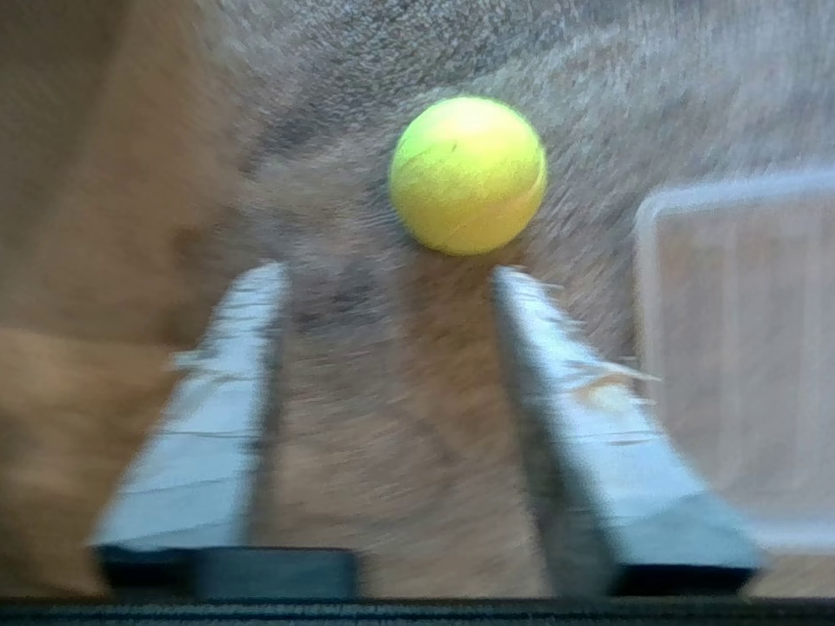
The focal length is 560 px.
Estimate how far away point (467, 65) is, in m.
0.268
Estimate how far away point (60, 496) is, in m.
0.388
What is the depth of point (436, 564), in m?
0.333
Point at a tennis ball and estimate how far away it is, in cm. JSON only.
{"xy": [468, 168], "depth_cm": 22.4}
